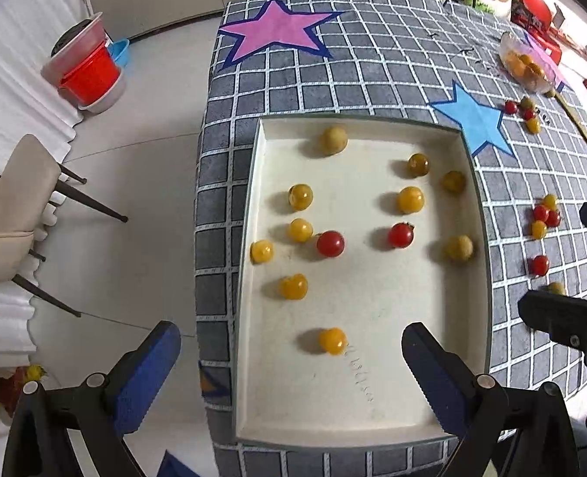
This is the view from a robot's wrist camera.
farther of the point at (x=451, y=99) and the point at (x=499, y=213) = The point at (x=451, y=99).
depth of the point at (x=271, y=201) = 24.9 centimeters.
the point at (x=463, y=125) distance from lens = 26.0 centimeters.
